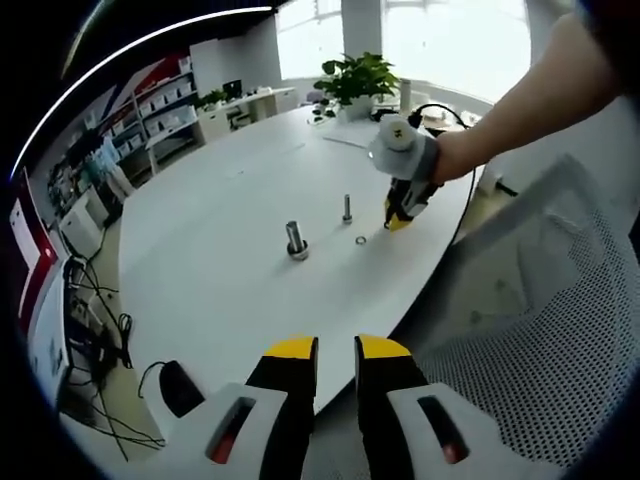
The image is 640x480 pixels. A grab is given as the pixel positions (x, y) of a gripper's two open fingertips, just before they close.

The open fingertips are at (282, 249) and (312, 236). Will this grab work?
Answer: Yes

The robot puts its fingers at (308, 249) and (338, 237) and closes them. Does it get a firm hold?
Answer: No

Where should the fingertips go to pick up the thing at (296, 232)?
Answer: [[279, 234], [312, 244]]

